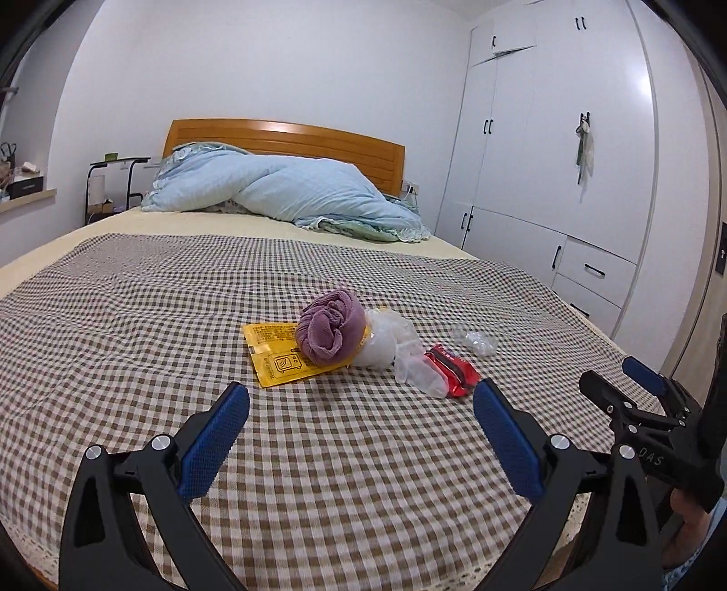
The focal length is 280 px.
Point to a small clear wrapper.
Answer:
[477, 341]

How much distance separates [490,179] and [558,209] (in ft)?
2.09

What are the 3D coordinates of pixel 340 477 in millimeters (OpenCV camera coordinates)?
(-14, 122, 173)

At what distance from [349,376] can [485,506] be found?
0.19 metres

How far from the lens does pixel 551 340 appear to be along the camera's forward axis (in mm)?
493

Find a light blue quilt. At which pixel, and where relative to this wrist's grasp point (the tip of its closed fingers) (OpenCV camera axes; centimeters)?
(291, 191), offset (-29.2, -52.0, 96.5)

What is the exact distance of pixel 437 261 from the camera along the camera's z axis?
2.932ft

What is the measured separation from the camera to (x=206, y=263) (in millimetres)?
531

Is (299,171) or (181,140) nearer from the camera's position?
(299,171)

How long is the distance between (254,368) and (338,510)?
0.17 m

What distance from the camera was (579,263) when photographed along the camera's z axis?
1011 mm

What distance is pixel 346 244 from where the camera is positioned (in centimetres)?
94.4

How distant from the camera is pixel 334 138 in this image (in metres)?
1.70

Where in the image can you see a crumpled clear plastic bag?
[390, 350]

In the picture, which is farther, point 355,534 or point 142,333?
point 142,333

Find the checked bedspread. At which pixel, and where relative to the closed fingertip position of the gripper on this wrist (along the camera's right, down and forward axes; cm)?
[136, 328], offset (-27.9, -0.7, 13.5)

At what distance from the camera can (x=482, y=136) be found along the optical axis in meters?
1.63

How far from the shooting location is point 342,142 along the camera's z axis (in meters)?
1.73

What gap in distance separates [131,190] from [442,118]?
2.39m

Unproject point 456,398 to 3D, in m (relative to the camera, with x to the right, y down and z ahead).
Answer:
(0.110, 0.105, 0.293)

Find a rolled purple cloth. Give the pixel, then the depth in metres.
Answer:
[329, 328], 0.257 metres

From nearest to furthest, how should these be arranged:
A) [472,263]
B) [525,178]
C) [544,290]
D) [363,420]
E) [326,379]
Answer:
[363,420]
[326,379]
[544,290]
[472,263]
[525,178]

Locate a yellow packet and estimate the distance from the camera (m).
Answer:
(277,358), 0.273 m
